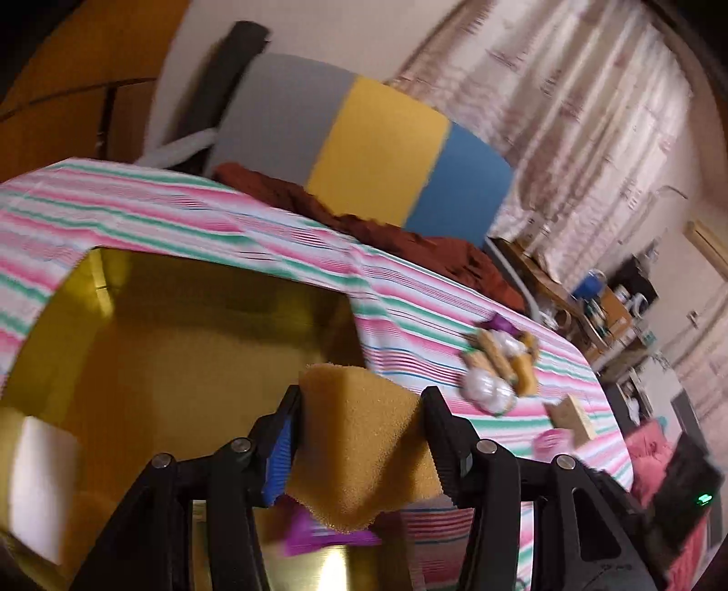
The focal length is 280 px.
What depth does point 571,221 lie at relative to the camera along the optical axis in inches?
43.14

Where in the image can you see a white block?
(46, 473)

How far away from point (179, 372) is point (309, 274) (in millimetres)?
202

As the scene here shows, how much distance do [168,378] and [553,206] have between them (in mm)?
1577

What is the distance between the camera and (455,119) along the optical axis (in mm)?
927

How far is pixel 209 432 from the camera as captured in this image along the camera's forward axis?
17.4 cm

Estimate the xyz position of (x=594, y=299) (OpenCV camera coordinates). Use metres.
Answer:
(1.741, -0.138, 1.557)

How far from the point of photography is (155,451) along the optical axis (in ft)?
0.466

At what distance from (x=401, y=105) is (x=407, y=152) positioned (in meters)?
0.182

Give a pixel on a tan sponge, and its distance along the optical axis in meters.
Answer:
[360, 437], 0.088 meters

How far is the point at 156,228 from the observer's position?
282 millimetres

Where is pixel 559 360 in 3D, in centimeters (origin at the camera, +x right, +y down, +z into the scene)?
(51.0, 11.0, 58.5)

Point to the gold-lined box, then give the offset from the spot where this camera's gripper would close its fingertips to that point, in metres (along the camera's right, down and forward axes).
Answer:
(191,328), offset (-0.157, -0.026, 0.094)

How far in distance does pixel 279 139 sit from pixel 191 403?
880mm

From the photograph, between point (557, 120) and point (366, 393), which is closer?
point (366, 393)

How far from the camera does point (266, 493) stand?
0.205ft

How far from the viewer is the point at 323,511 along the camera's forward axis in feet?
0.251

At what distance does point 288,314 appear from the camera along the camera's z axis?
27.3 cm

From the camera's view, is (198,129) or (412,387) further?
(198,129)

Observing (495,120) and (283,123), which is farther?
(495,120)
